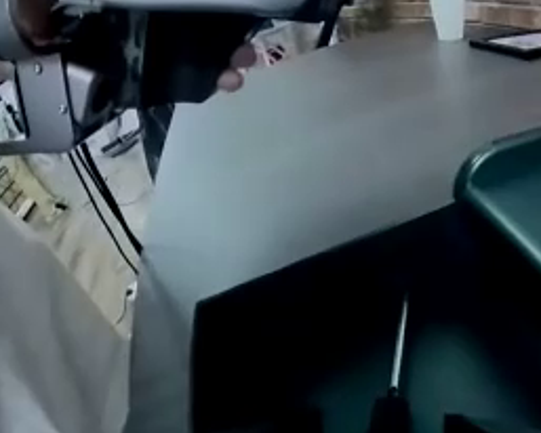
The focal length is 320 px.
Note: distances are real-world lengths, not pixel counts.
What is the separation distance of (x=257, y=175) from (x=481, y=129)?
0.746ft

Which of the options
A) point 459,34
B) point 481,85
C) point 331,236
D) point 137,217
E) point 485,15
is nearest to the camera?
point 331,236

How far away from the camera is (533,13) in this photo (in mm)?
485

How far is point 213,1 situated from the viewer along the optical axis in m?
0.11

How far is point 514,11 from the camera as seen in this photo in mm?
532

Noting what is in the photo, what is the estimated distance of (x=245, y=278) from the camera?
0.22 m

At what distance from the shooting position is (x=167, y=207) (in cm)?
37.3

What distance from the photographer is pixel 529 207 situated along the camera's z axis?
83mm

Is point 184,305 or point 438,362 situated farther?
point 184,305

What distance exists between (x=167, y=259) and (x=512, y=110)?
367 mm

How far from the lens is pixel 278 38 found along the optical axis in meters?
2.42

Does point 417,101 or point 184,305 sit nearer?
point 184,305

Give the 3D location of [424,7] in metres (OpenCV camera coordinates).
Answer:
(0.425, -0.677, 0.845)

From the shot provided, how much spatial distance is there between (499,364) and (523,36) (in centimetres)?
66.8

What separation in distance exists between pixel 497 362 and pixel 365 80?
47.3cm

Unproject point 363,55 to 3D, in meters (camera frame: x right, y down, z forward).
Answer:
(0.178, -0.351, 0.641)

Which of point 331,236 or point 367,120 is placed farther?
point 367,120

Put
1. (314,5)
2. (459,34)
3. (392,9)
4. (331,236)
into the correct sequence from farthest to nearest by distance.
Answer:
(392,9), (459,34), (331,236), (314,5)

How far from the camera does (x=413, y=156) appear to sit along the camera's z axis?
25.9cm

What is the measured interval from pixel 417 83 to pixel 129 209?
2526 mm

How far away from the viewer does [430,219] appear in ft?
0.36

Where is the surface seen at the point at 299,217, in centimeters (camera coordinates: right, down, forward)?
(2.2, 0.1, 25.2)
